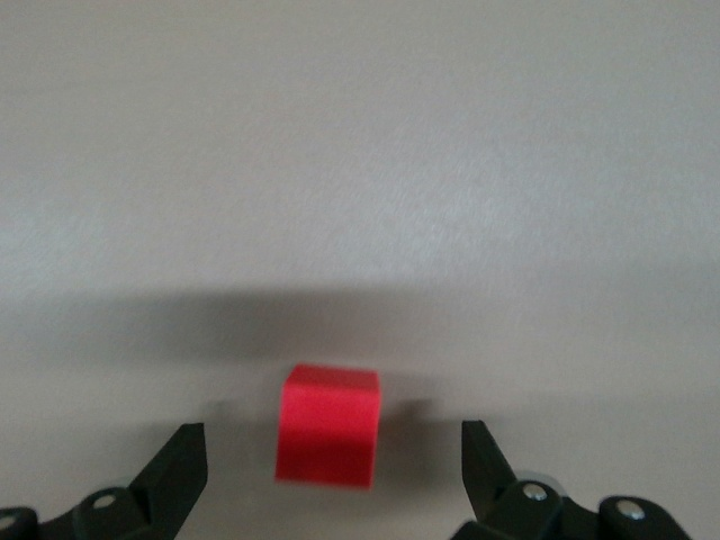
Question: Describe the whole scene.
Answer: A single red block sits on a plain, pale surface between the two black fingers of a gripper, which reach in from the bottom corners. Soft shadows fall across the surface around and behind the block, and the rest of the view is empty.

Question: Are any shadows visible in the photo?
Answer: Yes, there are shadows.

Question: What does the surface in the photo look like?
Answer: It is a plain, smooth, light grey or off-white surface with a slight sheen.

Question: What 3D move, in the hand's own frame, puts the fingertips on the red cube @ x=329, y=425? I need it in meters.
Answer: 0.001 metres to the left / 0.007 metres up / 0.011 metres back.

